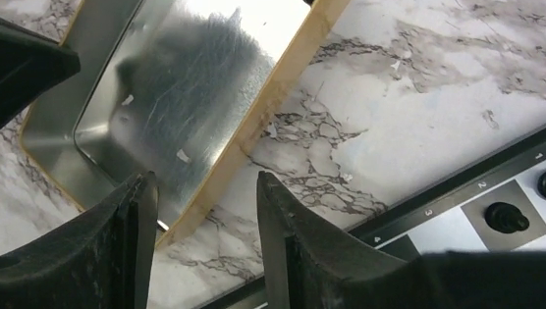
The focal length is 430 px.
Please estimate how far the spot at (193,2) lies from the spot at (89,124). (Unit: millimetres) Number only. 115
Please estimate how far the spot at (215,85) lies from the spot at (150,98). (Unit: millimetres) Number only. 48
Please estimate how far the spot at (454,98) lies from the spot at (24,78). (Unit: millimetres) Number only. 246
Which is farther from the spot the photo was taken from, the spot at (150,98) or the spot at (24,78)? spot at (150,98)
